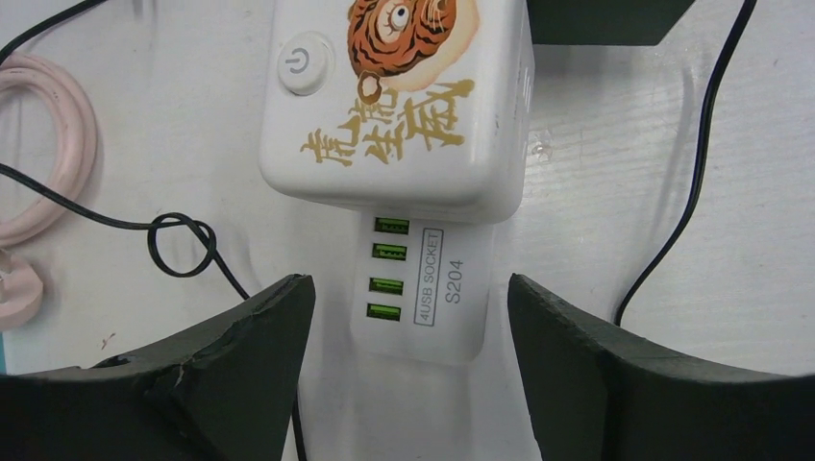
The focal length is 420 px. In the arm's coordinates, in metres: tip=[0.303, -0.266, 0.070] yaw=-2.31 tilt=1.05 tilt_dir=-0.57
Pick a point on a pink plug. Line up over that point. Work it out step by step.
Pink plug: at (21, 283)
Spot straight below the gripper: (415, 286)
Gap right in the picture ≈ -0.205 m
Gap up in the picture ≈ 0.001 m
Picture right, in the arm's axes = (cos(yaw), sin(yaw)) = (cos(-2.31), sin(-2.31)) = (-0.674, -0.739)
Picture up, in the arm's axes = (-sin(yaw), cos(yaw)) = (0.739, -0.674)
Move = gap right × picture right + gap up × picture up = -0.205 × (-0.674, -0.739) + 0.001 × (0.739, -0.674) = (0.139, 0.151) m
Target = tip + move = (0.303, -0.266) + (0.139, 0.151) = (0.442, -0.115) m
Length of the move = √(0.139² + 0.151²) = 0.205 m
Lined up already (within 0.02 m)? 0.205 ≥ 0.02, so no
